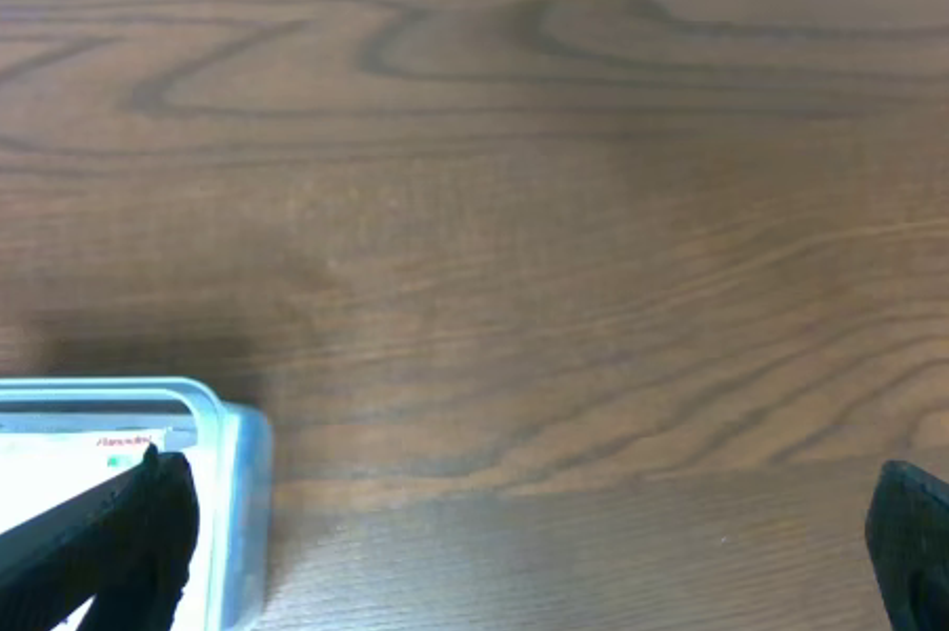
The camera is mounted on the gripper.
Centering the tool tip on the container located at [215, 430] calls for a sideways translation of 14.6 centimeters left.
The fingertips would come level with the container located at [215, 430] after a forward move of 18.0 centimeters.
